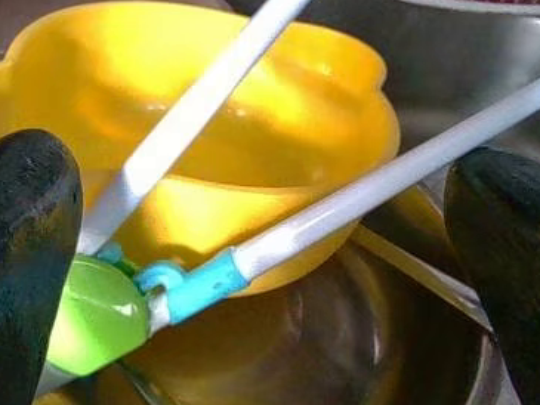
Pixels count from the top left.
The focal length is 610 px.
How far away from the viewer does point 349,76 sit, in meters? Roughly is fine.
0.21m
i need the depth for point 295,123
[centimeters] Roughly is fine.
21cm
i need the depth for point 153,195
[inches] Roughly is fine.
5in
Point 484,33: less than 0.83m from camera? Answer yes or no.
yes
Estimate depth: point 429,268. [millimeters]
168mm
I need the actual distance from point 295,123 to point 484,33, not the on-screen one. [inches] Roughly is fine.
16in
